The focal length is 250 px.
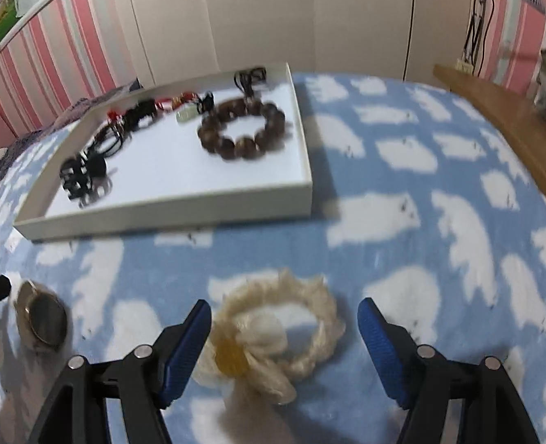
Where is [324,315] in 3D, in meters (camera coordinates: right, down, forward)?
(0.025, 0.045, 0.114)

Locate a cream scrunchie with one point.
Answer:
[278, 346]

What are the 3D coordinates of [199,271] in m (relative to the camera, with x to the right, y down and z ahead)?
(-0.049, 0.032, 0.159)

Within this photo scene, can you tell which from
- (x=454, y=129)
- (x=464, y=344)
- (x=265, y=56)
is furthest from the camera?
(x=265, y=56)

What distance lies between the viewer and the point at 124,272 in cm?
16.2

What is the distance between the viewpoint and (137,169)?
0.231m

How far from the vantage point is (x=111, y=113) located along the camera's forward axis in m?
0.304

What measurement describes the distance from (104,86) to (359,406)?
2169 millimetres

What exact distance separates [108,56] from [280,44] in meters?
1.330

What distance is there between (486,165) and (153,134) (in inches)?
15.02

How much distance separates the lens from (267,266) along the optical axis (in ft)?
0.514

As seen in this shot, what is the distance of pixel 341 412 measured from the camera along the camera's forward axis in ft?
0.326

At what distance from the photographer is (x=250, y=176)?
0.205 meters

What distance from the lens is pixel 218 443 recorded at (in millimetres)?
93

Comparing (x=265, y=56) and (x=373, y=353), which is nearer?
(x=373, y=353)

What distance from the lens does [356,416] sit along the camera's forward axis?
9.7 cm

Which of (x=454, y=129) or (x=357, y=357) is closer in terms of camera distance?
(x=357, y=357)

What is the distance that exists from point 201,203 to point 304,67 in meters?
0.971
